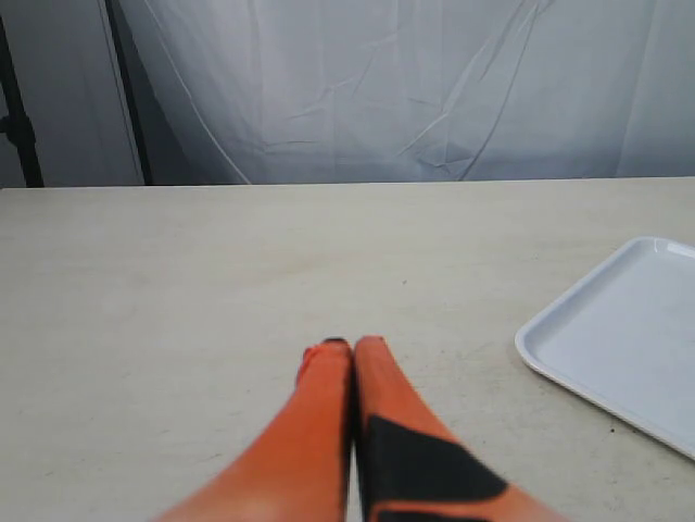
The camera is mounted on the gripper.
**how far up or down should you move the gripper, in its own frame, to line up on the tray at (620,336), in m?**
0.158 m down

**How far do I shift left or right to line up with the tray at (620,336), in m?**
0.222 m to the right

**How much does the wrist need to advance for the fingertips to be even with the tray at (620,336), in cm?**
About 28.1 cm

